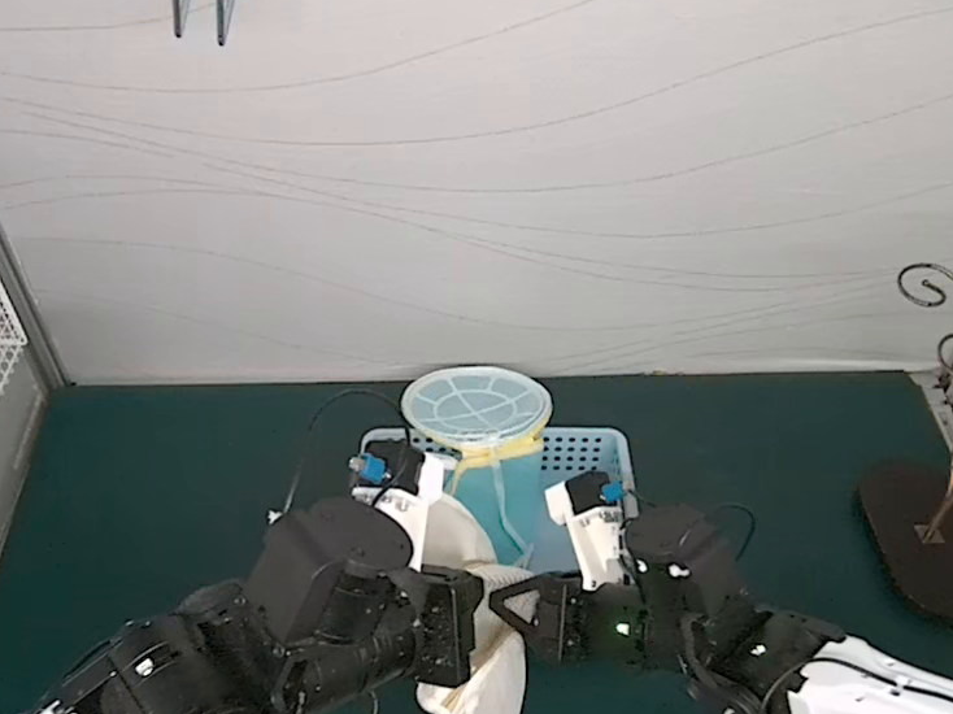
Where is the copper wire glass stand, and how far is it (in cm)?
(932, 536), 105.6 cm
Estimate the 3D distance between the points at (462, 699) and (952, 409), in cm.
88.8
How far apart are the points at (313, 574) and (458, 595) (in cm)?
13.2
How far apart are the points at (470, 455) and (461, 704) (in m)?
0.403
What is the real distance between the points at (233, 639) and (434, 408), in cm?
65.0
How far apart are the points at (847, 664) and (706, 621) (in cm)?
9.6
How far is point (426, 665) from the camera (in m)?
0.572
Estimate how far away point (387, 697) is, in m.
0.539
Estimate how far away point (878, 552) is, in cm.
105.1
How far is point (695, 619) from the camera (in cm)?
63.7
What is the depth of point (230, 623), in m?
0.485
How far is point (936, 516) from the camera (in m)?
1.035
